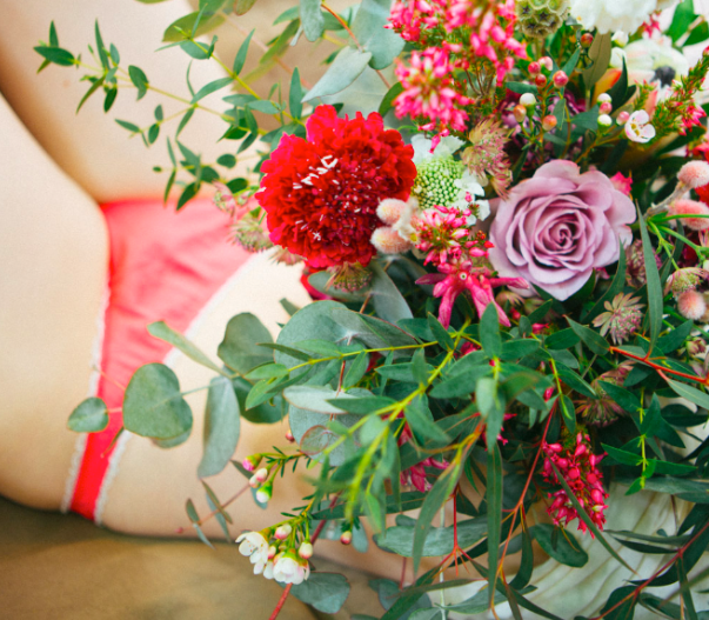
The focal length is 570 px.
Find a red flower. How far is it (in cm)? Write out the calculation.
Pixel: (334, 186)
Edge pixels: (286, 247), (382, 121)
Apparent size = sqrt((382 - 286)^2 + (247 - 121)^2) = 158 px
Actual size ≈ 6.4 cm
Distance from the camera = focal length * actual size / apparent size = 570 * 6.4 / 158 = 23.1 cm
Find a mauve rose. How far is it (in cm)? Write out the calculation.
Pixel: (560, 227)
Edge pixels: (492, 261), (624, 195)
Apparent size = sqrt((624 - 492)^2 + (261 - 195)^2) = 148 px
Actual size ≈ 6.6 cm
Distance from the camera = focal length * actual size / apparent size = 570 * 6.6 / 148 = 25.4 cm
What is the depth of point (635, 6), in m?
0.223
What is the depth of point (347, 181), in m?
0.226
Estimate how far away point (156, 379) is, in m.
0.307
